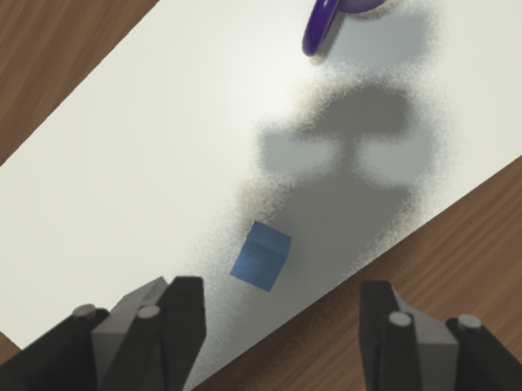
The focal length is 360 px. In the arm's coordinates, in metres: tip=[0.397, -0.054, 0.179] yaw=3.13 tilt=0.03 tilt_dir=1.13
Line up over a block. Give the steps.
Block: pixel (261, 256)
Where the gripper would land: (307, 163)
Error right in the image ≈ -0.031 m
Error up in the image ≈ -0.061 m
Image right, in the arm's axes = (cos(yaw), sin(yaw)) = (cos(3.13), sin(3.13)) = (-1.000, 0.012)
Image up, in the arm's axes = (-sin(yaw), cos(yaw)) = (-0.012, -1.000)
Move = error right * image right + error up * image up = -0.031 * (-1.000, 0.012) + (-0.061) * (-0.012, -1.000) = (0.032, 0.061) m
Target = tip + move = (0.397, -0.054) + (0.032, 0.061) = (0.429, 0.007) m
Distance to move = sqrt(0.032^2 + 0.061^2) = 0.069 m
Already lined up (within 0.02 m)? 0.069 >= 0.02, so no
